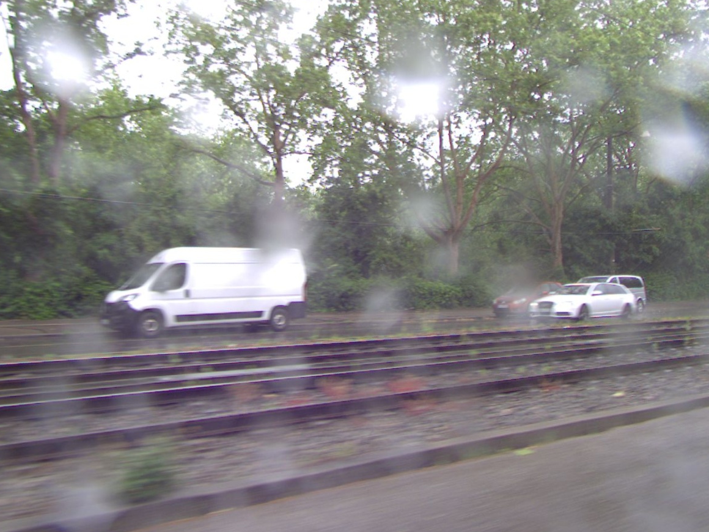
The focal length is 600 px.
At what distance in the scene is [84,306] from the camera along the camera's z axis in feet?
66.3

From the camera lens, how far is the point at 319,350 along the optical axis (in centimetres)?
973

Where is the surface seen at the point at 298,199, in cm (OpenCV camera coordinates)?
(-285, -322, 2994)

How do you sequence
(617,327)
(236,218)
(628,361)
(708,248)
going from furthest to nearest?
(708,248), (236,218), (617,327), (628,361)

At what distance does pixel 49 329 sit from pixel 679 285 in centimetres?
4524

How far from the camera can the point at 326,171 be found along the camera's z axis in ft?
113

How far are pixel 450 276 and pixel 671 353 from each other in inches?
857

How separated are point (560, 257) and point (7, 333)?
35674 millimetres

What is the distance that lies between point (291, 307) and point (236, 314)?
1857 mm

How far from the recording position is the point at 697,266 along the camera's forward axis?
50.4 metres

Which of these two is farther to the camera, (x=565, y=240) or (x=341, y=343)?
(x=565, y=240)

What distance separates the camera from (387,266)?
107 feet

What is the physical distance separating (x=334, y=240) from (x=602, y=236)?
71.1 feet

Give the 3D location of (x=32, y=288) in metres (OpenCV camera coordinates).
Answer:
(-10.73, 0.73, 19.15)

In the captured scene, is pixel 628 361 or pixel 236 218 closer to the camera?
pixel 628 361

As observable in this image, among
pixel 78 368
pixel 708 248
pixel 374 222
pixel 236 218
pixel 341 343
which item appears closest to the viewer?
pixel 78 368

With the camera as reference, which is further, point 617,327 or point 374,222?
point 374,222

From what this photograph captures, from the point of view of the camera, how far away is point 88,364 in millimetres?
8842

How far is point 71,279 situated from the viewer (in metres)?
19.7

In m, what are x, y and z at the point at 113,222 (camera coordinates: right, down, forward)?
(-9.38, -1.63, 22.61)

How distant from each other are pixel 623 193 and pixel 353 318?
92.6ft

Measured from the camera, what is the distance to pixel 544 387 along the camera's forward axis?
776cm

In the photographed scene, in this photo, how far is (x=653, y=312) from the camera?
21735mm
